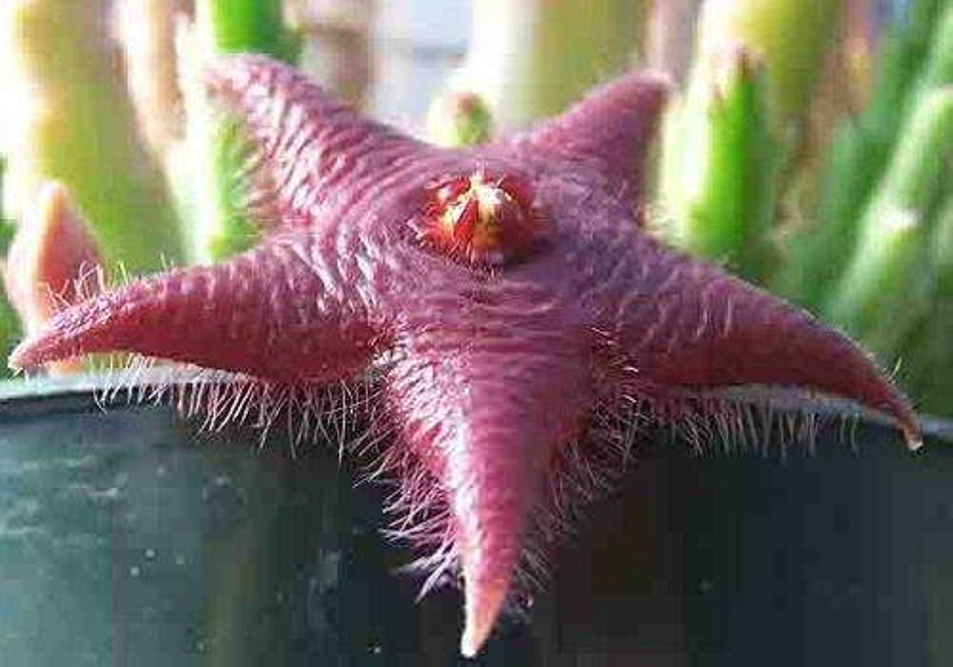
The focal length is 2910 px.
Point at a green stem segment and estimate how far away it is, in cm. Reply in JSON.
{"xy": [723, 166], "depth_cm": 32.2}
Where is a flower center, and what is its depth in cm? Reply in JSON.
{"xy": [479, 220], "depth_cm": 26.8}
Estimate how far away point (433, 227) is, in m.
0.272
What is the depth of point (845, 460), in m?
0.278
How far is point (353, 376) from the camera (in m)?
0.269
